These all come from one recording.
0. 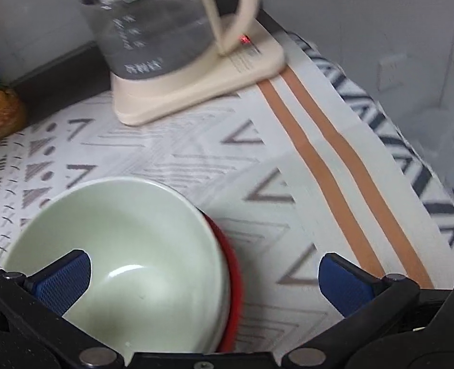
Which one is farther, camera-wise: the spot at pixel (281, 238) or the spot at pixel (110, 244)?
spot at pixel (281, 238)
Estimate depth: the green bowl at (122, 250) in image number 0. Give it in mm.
242
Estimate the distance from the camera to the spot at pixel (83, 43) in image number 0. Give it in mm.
508
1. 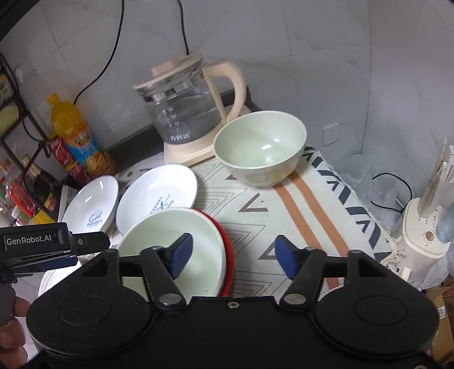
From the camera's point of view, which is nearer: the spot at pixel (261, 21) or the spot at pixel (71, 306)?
spot at pixel (71, 306)
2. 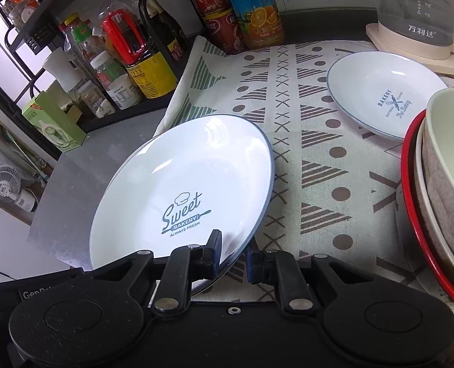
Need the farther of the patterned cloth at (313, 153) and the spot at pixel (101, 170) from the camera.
spot at pixel (101, 170)
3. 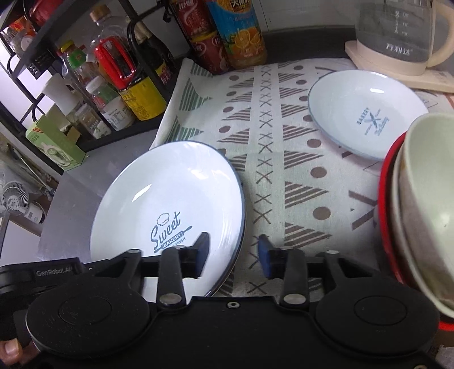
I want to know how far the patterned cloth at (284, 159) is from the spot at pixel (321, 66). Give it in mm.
217
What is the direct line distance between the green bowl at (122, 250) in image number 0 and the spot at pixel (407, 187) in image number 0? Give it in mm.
248
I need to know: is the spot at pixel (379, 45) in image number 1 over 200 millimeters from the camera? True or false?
True
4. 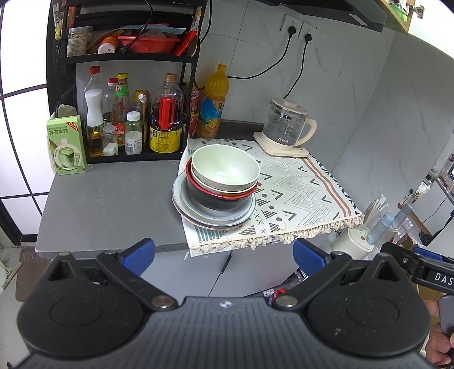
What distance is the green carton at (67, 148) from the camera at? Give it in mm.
432
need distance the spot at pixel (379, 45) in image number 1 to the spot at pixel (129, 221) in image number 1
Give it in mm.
958
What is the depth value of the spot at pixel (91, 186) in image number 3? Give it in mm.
361
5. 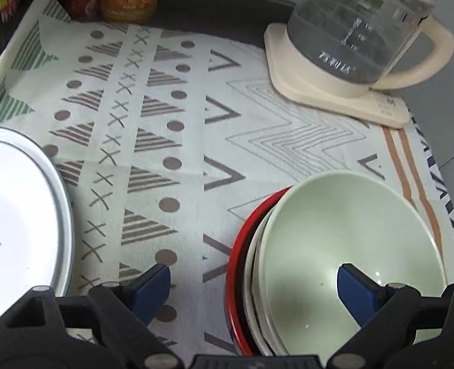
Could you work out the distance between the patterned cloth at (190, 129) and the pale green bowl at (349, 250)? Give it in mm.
194
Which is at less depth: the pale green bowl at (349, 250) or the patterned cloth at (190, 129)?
pale green bowl
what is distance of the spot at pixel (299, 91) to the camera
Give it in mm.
365
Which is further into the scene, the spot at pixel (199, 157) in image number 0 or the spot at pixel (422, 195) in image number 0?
spot at pixel (199, 157) in image number 0
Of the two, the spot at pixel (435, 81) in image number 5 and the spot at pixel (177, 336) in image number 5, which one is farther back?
spot at pixel (435, 81) in image number 5
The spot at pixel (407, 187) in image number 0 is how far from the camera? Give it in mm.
295
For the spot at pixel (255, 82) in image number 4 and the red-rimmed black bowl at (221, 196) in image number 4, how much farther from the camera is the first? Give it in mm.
351
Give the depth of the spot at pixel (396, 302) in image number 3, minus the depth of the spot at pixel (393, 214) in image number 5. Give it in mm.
-167
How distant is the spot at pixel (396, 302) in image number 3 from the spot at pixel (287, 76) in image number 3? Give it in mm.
365
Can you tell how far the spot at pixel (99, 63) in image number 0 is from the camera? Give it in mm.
510
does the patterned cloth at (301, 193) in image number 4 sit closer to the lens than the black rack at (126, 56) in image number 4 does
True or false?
False
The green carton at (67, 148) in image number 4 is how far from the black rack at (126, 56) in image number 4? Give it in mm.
280
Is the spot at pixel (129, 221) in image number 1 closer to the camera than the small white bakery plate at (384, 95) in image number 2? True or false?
False
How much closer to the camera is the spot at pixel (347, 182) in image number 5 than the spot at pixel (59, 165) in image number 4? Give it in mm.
245
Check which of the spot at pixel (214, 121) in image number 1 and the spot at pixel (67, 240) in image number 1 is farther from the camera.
spot at pixel (214, 121) in image number 1
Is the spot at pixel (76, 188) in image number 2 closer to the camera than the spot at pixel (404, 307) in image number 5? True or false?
False
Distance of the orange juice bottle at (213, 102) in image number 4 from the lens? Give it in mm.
678
